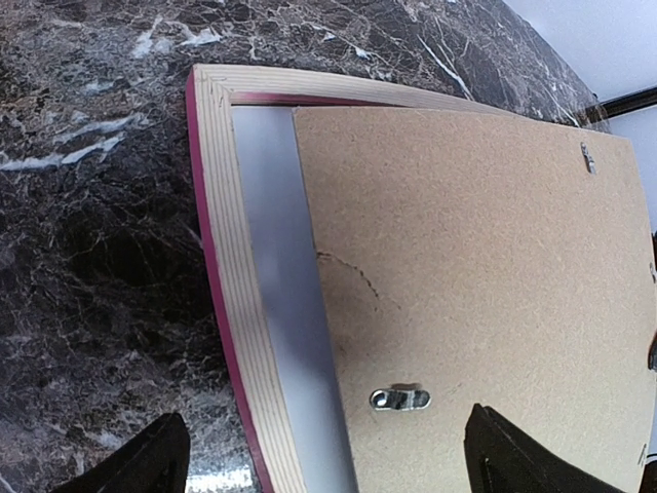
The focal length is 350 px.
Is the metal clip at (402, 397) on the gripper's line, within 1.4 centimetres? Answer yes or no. no
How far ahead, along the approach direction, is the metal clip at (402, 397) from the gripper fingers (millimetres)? 30 millimetres
